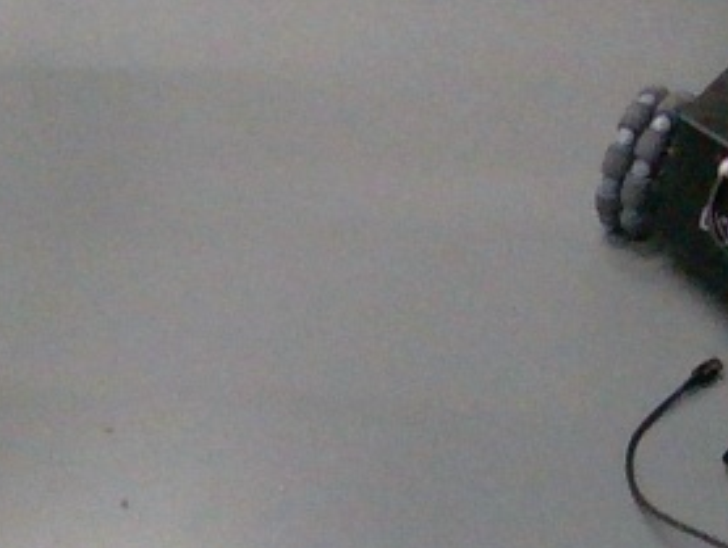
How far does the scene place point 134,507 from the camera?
801mm

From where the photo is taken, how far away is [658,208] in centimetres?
107.4

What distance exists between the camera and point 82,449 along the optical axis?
0.846m

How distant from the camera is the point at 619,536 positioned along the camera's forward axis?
81.6 cm

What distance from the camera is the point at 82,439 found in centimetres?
85.7

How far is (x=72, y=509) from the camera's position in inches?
31.21
